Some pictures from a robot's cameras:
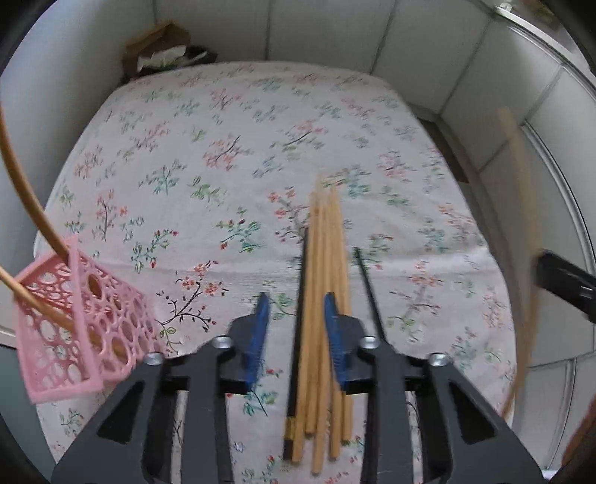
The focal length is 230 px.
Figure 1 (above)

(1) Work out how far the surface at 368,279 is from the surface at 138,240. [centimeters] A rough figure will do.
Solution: Best guess: 21 cm.
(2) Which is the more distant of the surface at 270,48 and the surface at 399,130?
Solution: The surface at 270,48, I'd say.
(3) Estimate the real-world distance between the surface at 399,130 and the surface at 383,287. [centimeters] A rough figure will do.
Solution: Estimated: 24 cm.
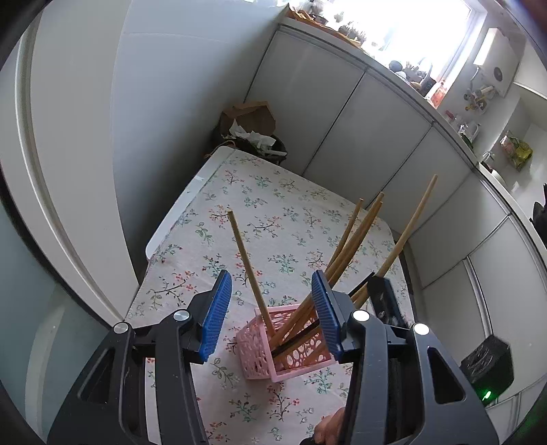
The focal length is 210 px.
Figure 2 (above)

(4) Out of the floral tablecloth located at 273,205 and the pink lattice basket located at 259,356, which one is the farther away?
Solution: The floral tablecloth sits farther back.
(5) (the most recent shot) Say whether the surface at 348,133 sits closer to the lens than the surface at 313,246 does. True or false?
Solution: False
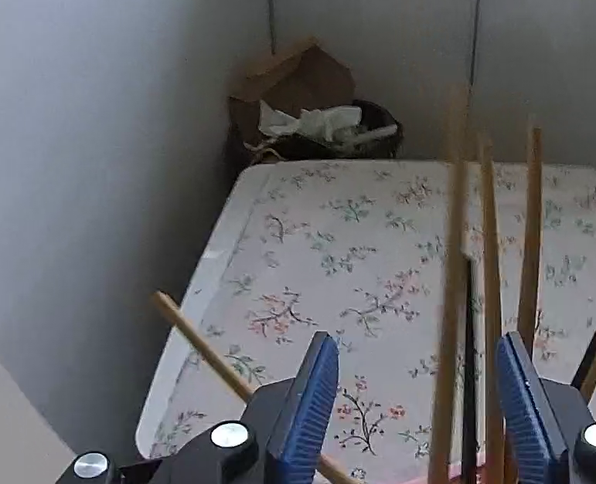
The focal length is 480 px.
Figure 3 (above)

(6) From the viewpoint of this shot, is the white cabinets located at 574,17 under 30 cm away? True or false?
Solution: False
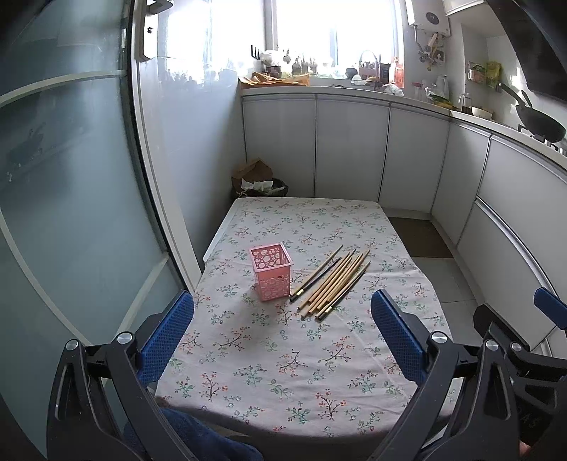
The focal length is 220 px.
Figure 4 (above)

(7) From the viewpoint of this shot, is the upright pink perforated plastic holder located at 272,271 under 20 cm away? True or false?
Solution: False
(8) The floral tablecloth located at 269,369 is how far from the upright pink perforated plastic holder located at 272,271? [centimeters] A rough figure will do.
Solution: They're about 19 cm apart.
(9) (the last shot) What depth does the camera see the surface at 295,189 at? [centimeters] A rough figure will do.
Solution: Somewhere near 128 cm.
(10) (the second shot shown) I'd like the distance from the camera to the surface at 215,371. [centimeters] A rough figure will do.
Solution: Looks like 21 cm.
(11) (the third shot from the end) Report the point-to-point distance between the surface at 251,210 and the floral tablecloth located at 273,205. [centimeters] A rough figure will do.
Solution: About 6 cm, straight-line.
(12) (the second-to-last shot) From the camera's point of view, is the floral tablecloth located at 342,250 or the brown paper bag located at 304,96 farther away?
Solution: That's the brown paper bag.
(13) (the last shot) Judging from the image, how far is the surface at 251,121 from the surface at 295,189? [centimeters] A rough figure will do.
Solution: Around 47 cm, point to point.
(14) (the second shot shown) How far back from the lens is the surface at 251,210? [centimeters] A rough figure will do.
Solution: About 42 cm.
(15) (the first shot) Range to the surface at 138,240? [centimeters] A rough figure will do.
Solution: It's 17 cm away.
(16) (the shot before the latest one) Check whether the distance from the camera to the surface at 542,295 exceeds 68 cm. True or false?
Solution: False
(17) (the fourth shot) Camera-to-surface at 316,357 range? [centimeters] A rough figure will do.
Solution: Looks like 35 cm.
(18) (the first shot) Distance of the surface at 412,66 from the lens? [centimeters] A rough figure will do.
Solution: About 61 cm from the camera.
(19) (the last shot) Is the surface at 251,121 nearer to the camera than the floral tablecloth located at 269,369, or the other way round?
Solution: The closer one is the floral tablecloth located at 269,369.
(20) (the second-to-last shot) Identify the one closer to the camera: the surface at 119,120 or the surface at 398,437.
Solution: The surface at 398,437 is closer to the camera.
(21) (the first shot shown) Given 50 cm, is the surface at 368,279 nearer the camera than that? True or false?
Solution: True
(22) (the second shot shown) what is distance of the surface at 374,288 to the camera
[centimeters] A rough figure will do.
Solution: Close to 16 cm.
